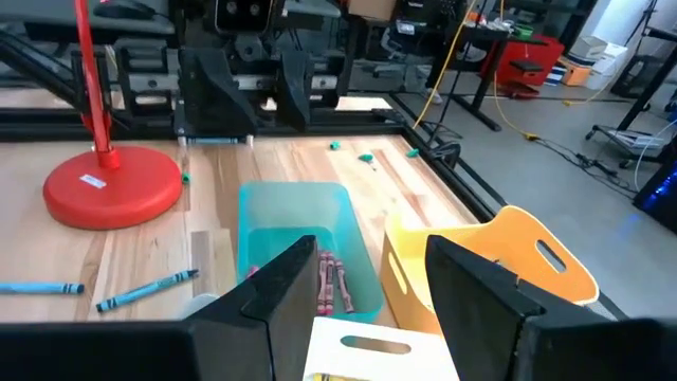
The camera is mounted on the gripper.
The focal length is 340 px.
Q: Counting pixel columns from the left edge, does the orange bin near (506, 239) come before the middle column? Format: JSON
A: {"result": "no"}
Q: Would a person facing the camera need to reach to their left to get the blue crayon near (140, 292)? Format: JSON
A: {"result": "no"}
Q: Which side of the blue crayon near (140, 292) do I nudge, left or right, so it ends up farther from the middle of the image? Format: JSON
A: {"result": "right"}
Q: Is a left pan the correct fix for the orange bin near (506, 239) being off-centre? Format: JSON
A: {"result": "no"}
